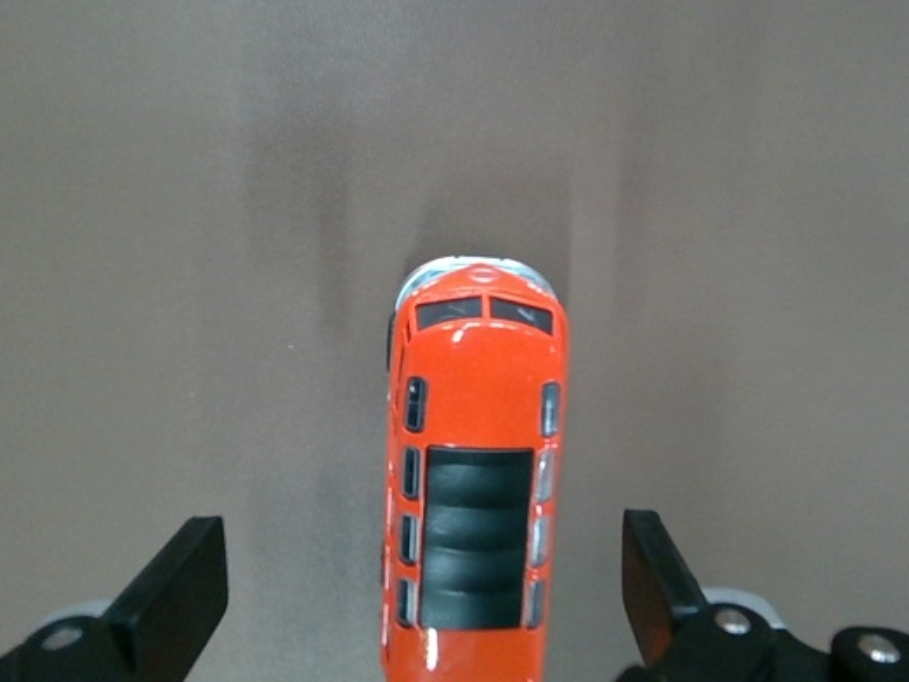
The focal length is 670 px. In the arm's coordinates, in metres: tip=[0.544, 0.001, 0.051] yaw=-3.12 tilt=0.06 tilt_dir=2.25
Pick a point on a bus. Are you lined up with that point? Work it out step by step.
Bus: at (474, 491)
Where the gripper would land: (428, 515)
Offset right in the picture: about 0.011 m
Offset up in the picture: about 0.006 m
Picture right, in the arm's axes = (cos(yaw), sin(yaw)) = (cos(-3.12), sin(-3.12)) = (-1.000, -0.022)
Picture up, in the arm's axes = (-sin(yaw), cos(yaw)) = (0.022, -1.000)
Move = offset right * picture right + offset up * picture up = 0.011 * (-1.000, -0.022) + 0.006 * (0.022, -1.000) = (-0.011, -0.006) m
Goal = tip + move = (0.544, 0.001) + (-0.011, -0.006) = (0.533, -0.005) m
Length of the move = sqrt((-0.011)^2 + (-0.006)^2) = 0.013 m
Lined up (within 0.02 m)? 0.013 < 0.02, so yes
